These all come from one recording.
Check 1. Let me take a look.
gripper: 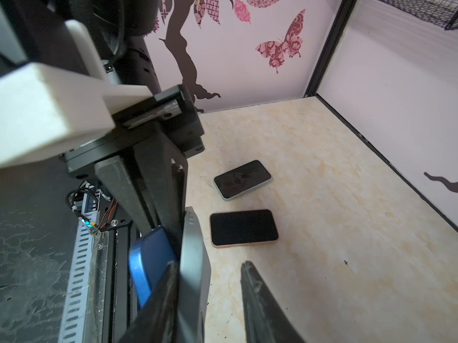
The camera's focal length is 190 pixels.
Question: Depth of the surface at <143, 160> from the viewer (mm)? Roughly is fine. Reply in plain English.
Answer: It's 120 millimeters away.

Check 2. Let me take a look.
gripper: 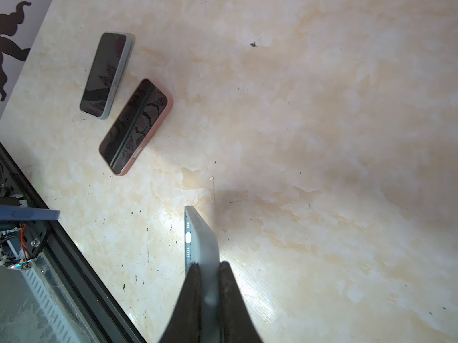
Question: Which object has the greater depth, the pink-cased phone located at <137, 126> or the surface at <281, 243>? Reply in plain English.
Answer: the pink-cased phone located at <137, 126>

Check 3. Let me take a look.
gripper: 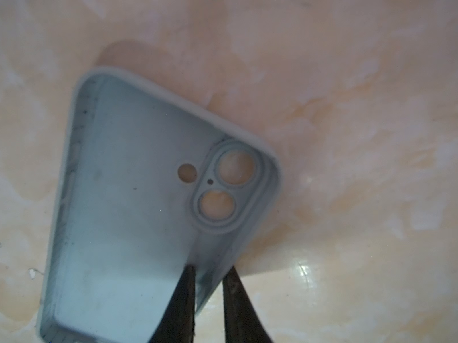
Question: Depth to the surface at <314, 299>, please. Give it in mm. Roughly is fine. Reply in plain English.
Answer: About 108 millimeters from the camera.

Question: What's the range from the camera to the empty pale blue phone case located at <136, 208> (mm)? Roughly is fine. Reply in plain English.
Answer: Close to 81 millimeters.

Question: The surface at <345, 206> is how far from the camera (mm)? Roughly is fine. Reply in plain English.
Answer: That's 86 millimeters.

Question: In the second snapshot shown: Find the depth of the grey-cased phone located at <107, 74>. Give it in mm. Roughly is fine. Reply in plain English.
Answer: Roughly 319 millimeters from the viewpoint.

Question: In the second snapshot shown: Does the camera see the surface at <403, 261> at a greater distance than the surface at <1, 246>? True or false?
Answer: false

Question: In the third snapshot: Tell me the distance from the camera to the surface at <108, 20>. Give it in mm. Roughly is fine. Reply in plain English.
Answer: Somewhere near 55 millimeters.

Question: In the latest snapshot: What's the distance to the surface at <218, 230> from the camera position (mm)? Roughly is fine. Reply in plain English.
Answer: Looks like 87 millimeters.

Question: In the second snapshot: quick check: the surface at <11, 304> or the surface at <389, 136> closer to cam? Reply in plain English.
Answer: The closer one is the surface at <389, 136>.

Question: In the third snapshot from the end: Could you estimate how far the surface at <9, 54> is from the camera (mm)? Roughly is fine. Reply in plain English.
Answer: I'd say 46 millimeters.

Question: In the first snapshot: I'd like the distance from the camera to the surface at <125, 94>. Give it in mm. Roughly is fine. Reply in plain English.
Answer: That's 94 millimeters.

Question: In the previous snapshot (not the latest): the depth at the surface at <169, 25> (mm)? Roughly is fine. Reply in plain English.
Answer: I'd estimate 304 millimeters.

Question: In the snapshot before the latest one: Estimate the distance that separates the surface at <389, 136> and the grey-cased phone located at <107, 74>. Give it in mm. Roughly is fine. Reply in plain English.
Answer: About 417 millimeters.

